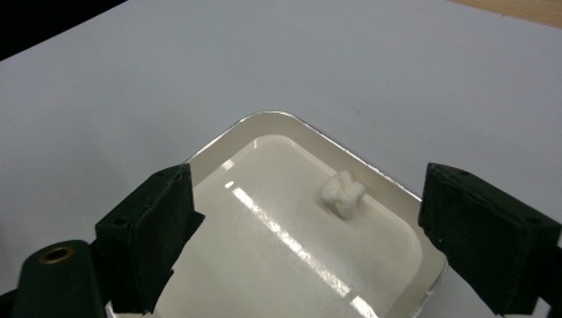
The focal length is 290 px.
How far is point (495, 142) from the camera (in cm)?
18.5
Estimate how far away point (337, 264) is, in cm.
15.3
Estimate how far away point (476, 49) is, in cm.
23.9
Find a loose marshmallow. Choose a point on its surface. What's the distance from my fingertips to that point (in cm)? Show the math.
Where the fingertips would meet: at (303, 175), depth: about 11.2 cm
Loose marshmallow: at (342, 192), depth: about 16.0 cm
Forward = object depth - fingertip depth = 16.0 - 11.2 = 4.8 cm
Right of the fingertips: about 2.6 cm
Down from the fingertips: about 1.2 cm
Distance = sqrt(forward^2 + right^2 + down^2) = sqrt(4.8^2 + 2.6^2 + 1.2^2) = 5.6 cm
